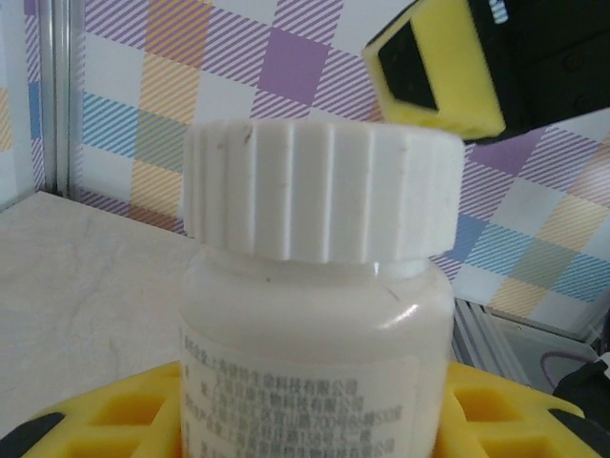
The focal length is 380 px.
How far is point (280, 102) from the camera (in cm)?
58.0
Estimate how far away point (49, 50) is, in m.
0.538
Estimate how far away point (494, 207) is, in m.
0.629
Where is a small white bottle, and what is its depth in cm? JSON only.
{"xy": [316, 312], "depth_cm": 4.7}
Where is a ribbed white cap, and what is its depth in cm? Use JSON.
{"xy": [291, 171], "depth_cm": 4.0}
